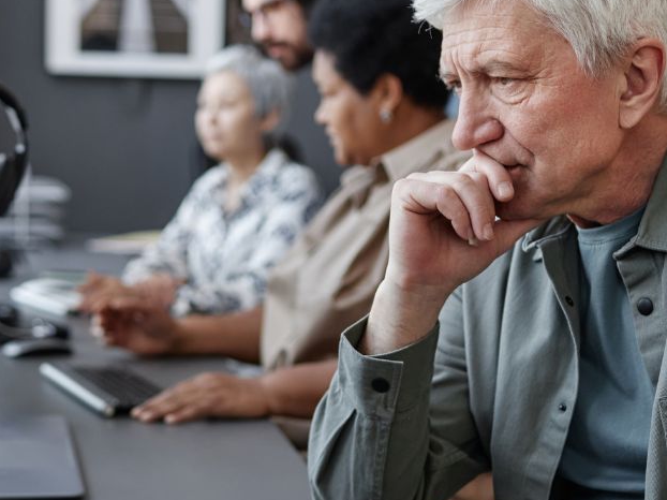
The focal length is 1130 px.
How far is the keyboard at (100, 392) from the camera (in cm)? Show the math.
Opposite edges: (39, 366), (162, 390)
Actual size ≈ 20.4 cm
Apparent size = √((162 − 39)² + (390 − 366)²) = 125 px
Depth = focal length × actual size ÷ apparent size = 1130 × 20.4 ÷ 125 = 184.4 cm
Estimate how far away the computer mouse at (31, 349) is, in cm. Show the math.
Opposite edges: (0, 350), (71, 345)
Actual size ≈ 13.7 cm
Apparent size = √((71 − 0)² + (350 − 345)²) = 71 px
Depth = focal length × actual size ÷ apparent size = 1130 × 13.7 ÷ 71 = 218.0 cm
